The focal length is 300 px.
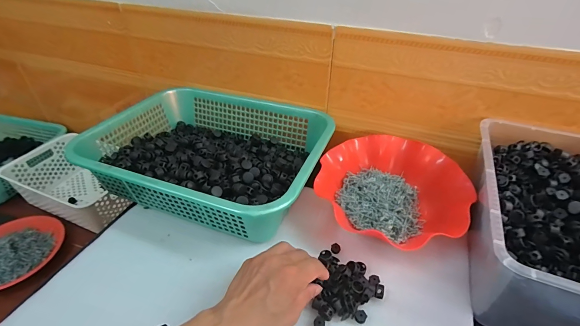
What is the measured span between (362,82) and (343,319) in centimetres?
37.9

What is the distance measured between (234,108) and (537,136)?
0.546 metres

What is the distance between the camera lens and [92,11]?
67.0 centimetres

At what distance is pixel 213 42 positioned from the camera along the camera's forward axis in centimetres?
61.9

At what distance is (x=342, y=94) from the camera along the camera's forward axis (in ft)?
1.844

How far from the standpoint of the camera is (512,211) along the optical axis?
386 mm

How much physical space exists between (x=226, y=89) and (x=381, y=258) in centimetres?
48.3

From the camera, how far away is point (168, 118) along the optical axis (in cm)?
67.4

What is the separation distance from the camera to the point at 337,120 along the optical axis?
601 millimetres

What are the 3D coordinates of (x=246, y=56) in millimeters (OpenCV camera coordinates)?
(-85, -209, 598)

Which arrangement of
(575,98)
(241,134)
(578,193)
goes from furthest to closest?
1. (241,134)
2. (575,98)
3. (578,193)

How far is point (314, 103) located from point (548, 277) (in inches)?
17.01

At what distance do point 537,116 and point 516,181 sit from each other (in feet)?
0.382

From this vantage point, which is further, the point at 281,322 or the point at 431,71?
the point at 431,71

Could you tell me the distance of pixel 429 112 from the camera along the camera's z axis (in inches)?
20.88

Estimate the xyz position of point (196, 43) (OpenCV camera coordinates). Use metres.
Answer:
(-0.198, -0.253, 0.642)

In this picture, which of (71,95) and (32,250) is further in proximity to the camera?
(71,95)

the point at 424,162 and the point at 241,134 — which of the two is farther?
the point at 241,134

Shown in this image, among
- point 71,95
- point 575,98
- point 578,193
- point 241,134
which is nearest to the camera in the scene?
point 578,193

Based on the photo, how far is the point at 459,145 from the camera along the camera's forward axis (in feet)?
1.754

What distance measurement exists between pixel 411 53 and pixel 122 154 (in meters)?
0.514

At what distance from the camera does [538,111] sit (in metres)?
0.460

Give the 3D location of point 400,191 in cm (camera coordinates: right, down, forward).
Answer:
(18.4, 4.7, 50.5)
